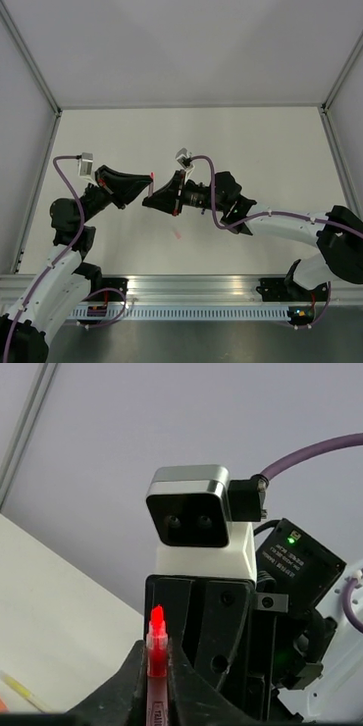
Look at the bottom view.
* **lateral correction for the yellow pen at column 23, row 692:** Left.
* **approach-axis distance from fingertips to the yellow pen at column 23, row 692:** 154mm.
